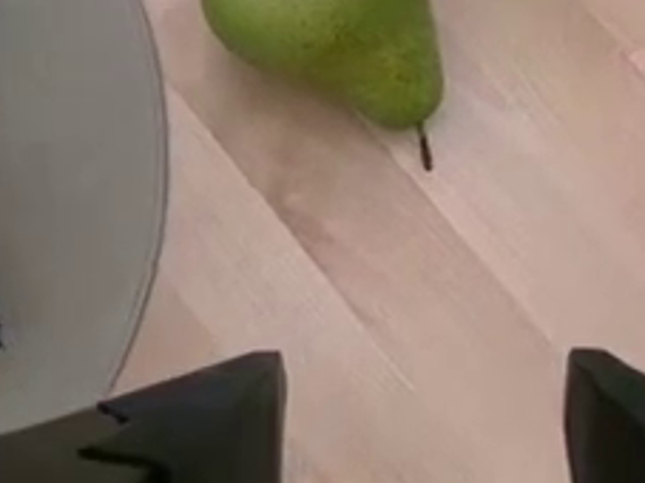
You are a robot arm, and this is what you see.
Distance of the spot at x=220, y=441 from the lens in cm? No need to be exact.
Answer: Estimated at 8 cm.
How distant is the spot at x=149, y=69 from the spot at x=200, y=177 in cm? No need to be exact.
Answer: I'd say 5 cm.
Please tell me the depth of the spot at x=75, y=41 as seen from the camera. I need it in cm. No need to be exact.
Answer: 36 cm, roughly.
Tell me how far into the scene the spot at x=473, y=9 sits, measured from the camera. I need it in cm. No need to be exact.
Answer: It's 36 cm away.
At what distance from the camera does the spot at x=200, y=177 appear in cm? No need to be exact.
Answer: 35 cm or so.
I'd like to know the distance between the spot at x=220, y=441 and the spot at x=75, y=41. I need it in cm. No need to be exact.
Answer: I'd say 31 cm.
